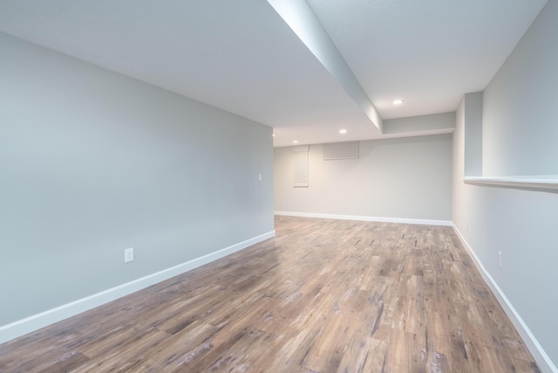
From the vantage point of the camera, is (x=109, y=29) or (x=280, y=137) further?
(x=280, y=137)

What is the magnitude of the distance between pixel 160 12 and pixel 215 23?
306mm

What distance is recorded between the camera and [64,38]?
1.82 m

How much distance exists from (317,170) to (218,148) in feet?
13.5

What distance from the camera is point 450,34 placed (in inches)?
87.0

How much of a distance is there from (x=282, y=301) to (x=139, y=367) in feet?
3.79

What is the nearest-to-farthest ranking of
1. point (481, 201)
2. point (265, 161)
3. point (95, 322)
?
point (95, 322), point (481, 201), point (265, 161)

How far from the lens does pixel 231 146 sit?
3875 millimetres

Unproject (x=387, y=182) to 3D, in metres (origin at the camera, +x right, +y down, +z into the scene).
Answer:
(2.62, -0.11, 6.39)

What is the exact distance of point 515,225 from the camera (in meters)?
1.96

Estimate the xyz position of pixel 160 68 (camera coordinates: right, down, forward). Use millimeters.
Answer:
(-1030, -1027, 2305)

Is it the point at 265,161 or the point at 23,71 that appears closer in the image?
the point at 23,71

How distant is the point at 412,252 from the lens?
379 centimetres

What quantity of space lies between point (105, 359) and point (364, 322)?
1728 mm

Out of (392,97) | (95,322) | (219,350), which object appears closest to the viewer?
(219,350)

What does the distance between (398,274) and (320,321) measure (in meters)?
1.38

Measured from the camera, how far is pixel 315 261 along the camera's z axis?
11.3 ft

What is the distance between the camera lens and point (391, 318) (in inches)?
80.1

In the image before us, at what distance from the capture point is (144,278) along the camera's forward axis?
2654 millimetres

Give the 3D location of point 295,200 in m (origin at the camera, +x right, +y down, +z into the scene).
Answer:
(0.47, 0.40, 7.66)

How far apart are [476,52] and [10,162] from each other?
3.97 m

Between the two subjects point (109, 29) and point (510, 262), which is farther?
point (510, 262)

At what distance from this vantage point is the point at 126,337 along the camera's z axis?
1.82m
